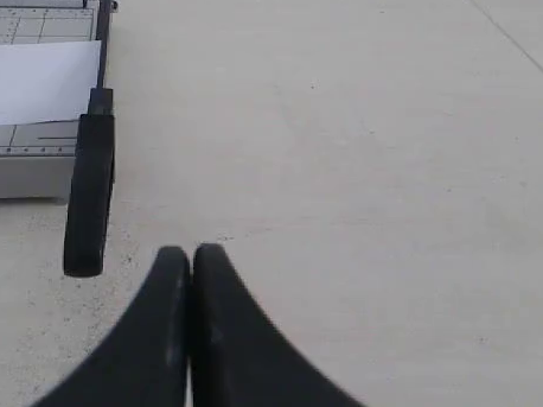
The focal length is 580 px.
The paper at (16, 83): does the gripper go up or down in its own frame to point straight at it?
Go down.
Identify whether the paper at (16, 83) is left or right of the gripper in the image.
I'd say left.
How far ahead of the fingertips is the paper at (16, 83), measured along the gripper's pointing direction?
It's 11.8 inches.
